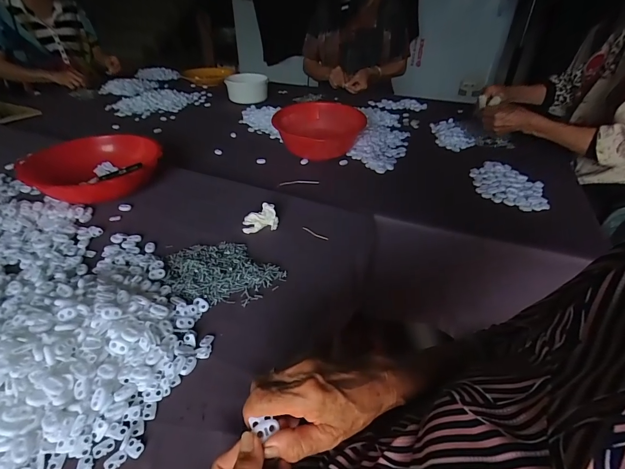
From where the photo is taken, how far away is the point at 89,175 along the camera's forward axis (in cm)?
76.1

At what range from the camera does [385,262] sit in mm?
736

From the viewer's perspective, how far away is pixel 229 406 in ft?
1.191

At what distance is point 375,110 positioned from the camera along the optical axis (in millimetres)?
1227

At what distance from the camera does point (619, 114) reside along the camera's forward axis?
29.22 inches

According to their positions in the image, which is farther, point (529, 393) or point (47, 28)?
point (47, 28)

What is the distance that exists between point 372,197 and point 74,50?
156.4 cm

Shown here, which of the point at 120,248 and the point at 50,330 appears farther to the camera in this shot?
the point at 120,248

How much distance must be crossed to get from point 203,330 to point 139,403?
0.341 feet

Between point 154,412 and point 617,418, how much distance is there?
0.374m

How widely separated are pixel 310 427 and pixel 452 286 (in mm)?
554

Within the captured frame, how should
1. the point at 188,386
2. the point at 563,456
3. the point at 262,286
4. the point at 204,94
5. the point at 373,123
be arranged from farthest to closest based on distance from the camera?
the point at 204,94, the point at 373,123, the point at 262,286, the point at 188,386, the point at 563,456

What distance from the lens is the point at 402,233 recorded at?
686 millimetres

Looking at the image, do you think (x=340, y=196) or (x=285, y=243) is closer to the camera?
(x=285, y=243)

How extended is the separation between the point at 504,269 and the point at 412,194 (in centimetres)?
29.9

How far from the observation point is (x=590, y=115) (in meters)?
0.904

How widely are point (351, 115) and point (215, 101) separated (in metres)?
0.640

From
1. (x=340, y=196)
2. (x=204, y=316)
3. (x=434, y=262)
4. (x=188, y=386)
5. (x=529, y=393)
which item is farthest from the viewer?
(x=340, y=196)

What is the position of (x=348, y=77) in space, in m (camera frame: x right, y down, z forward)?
(0.144, -0.624, 1.372)

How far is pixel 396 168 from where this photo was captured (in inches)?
34.76

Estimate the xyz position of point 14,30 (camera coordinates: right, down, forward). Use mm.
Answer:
(-1160, -793, 1342)

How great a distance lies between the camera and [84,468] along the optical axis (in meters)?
0.314

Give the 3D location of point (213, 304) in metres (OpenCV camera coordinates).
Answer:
(-0.137, 0.096, 0.475)
